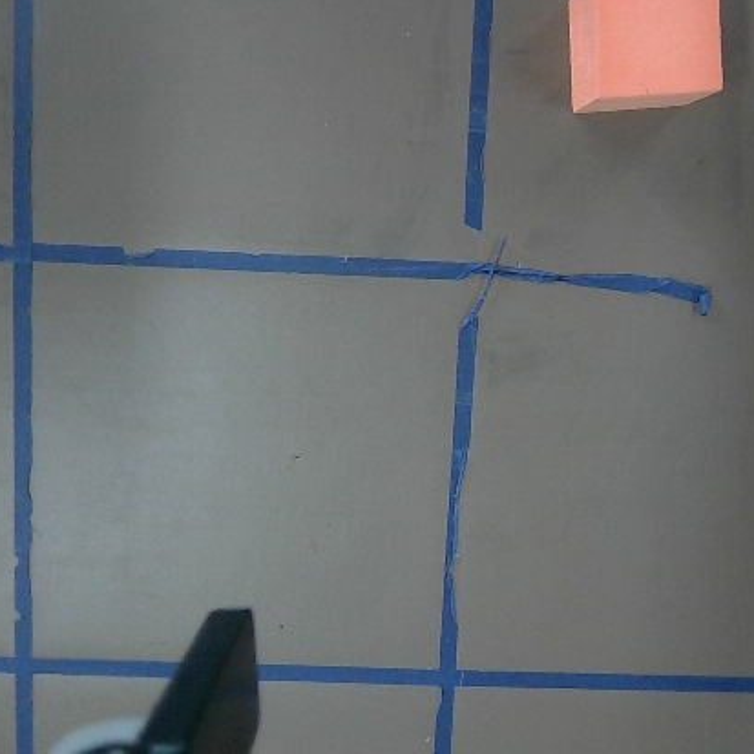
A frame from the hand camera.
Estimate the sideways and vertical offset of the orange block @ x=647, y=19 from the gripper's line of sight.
Right: 3.2 inches, up: 6.8 inches.
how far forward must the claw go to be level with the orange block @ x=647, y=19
10.2 inches.
